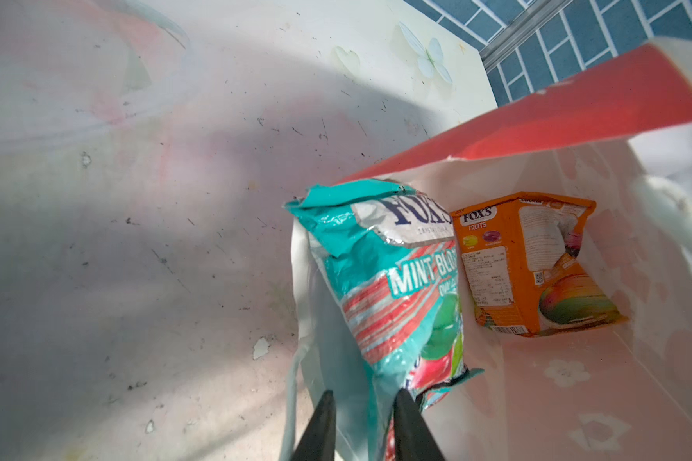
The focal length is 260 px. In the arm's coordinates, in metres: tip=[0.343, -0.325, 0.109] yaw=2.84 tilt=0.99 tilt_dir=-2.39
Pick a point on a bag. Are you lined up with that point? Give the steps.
Bag: pixel (541, 144)
Where the gripper would land if lowered vertically: (361, 400)
Offset right in the picture ≈ 0.014 m
Offset up in the picture ≈ 0.066 m
Picture right, in the arm's axes = (cos(yaw), sin(yaw)) = (cos(2.84), sin(2.84)) = (-0.955, 0.297)
Picture up, in the arm's axes = (-sin(yaw), cos(yaw)) = (-0.297, -0.955)
Move = offset right * picture right + offset up * picture up = 0.014 * (-0.955, 0.297) + 0.066 * (-0.297, -0.955) = (-0.033, -0.059) m
Target = tip + move = (0.343, -0.325) + (-0.033, -0.059) = (0.310, -0.384) m
Distance to move = sqrt((-0.033)^2 + (-0.059)^2) = 0.068 m
Lined up (within 0.02 m)? 0.068 >= 0.02, so no
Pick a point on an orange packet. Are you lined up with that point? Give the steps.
Orange packet: pixel (536, 296)
Where the gripper would land if lowered vertically: (361, 400)
Offset right in the picture ≈ 0.187 m
Offset up in the picture ≈ 0.054 m
Picture right, in the arm's axes = (cos(yaw), sin(yaw)) = (cos(2.84), sin(2.84)) = (-0.955, 0.297)
Picture up, in the arm's axes = (-sin(yaw), cos(yaw)) = (-0.297, -0.955)
Move = offset right * picture right + offset up * picture up = 0.187 * (-0.955, 0.297) + 0.054 * (-0.297, -0.955) = (-0.195, 0.004) m
Target = tip + move = (0.343, -0.325) + (-0.195, 0.004) = (0.148, -0.321) m
Distance to move = sqrt((-0.195)^2 + 0.004^2) = 0.195 m
Lined up (within 0.02 m)? 0.195 >= 0.02, so no
